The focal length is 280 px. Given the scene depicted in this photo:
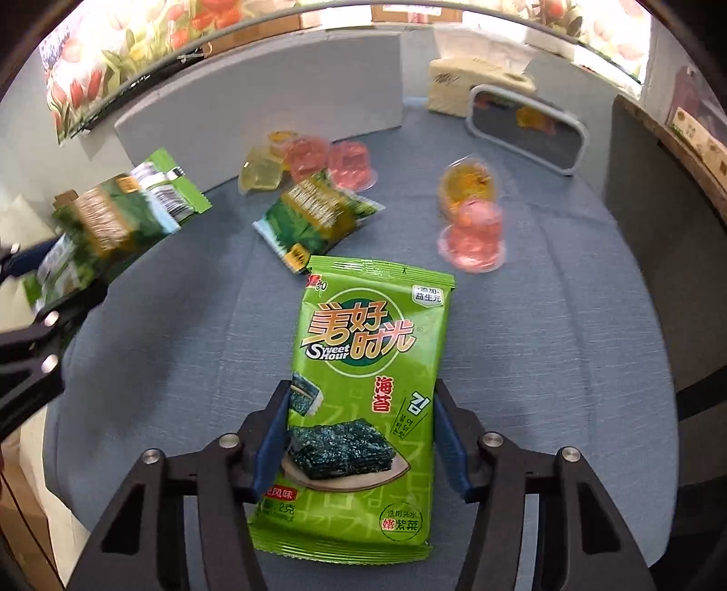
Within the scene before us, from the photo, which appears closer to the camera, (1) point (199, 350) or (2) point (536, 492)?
(2) point (536, 492)

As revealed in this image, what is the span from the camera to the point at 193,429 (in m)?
0.128

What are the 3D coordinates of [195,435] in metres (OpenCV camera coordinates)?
(-0.091, 0.068, 0.126)

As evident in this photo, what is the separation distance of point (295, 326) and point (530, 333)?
13.6cm

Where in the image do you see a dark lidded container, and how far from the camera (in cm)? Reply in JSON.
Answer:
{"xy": [527, 130], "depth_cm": 20.4}

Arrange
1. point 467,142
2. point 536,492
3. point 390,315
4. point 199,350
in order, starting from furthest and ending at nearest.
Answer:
point 467,142
point 199,350
point 390,315
point 536,492

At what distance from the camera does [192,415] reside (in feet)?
0.433

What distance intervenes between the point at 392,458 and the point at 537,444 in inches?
3.16

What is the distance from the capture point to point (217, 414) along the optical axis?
132mm

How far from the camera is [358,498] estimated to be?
3.53 inches

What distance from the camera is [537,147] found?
8.34 inches

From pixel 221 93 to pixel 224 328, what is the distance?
20.3 cm

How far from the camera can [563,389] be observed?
12.1 centimetres

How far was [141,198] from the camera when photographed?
0.119m

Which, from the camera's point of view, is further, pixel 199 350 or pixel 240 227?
pixel 240 227

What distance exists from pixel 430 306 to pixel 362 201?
0.092 m

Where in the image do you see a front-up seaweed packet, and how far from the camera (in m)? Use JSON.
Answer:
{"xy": [368, 391], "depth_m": 0.110}

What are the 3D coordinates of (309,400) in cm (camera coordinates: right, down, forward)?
(-2.0, 3.5, 10.8)

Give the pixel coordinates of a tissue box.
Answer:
[473, 87]

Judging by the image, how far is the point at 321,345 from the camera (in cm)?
11.9
